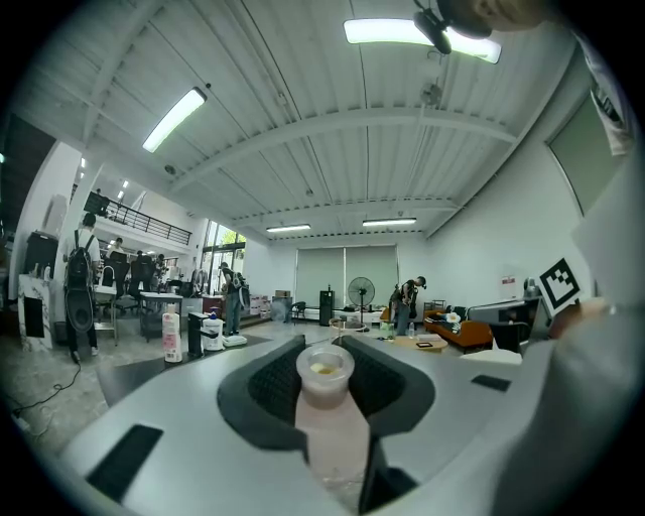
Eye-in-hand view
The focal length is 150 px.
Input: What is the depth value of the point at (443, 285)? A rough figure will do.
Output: Approximately 3.9 metres.
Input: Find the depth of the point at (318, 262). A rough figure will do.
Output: Approximately 5.9 metres.
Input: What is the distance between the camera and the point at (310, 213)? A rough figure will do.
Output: Approximately 3.7 metres.
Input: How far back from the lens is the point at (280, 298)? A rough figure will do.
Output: Approximately 5.2 metres.
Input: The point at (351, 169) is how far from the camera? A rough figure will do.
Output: Approximately 2.4 metres.
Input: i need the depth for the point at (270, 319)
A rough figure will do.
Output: Approximately 5.2 metres.
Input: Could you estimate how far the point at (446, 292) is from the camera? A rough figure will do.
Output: Approximately 3.7 metres.
